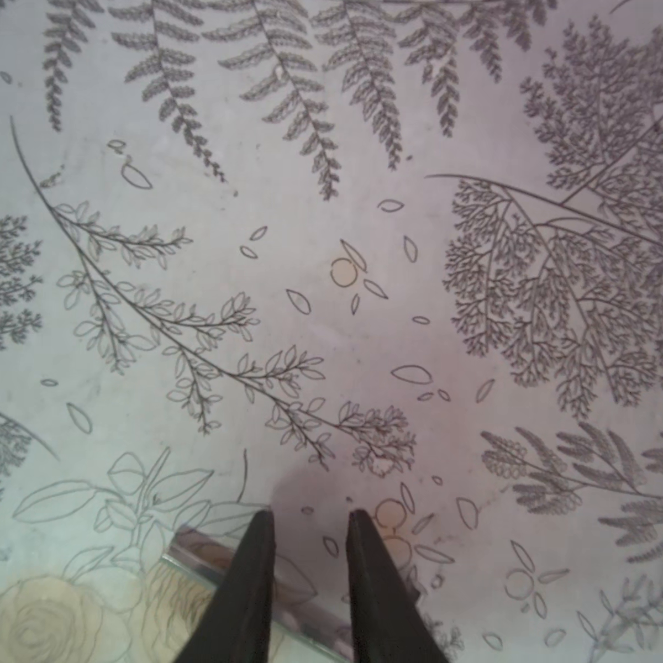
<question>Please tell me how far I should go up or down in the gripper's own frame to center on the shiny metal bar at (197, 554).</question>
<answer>Roughly 6 mm down.</answer>
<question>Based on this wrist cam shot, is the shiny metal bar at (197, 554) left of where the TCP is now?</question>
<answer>Yes.</answer>
